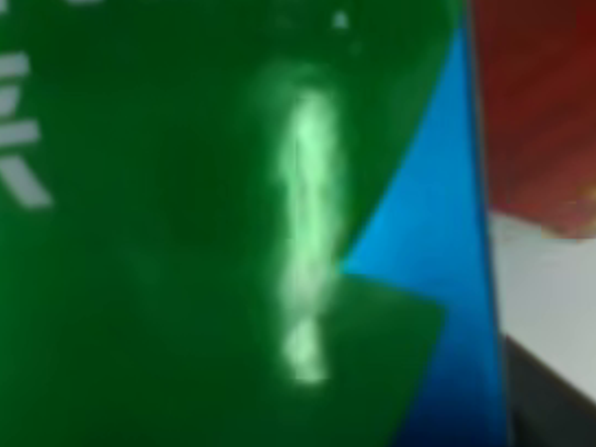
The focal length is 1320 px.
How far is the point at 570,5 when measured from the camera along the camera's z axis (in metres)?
0.24

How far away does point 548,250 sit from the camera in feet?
1.03

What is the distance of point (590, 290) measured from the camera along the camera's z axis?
31.2 cm

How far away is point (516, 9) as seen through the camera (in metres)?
0.25

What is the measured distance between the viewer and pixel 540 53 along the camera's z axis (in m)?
0.25

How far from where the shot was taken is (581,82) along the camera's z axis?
0.806 feet

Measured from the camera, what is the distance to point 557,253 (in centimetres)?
31.4

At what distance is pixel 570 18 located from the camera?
23.8 centimetres

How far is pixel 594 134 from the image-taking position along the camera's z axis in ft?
0.84
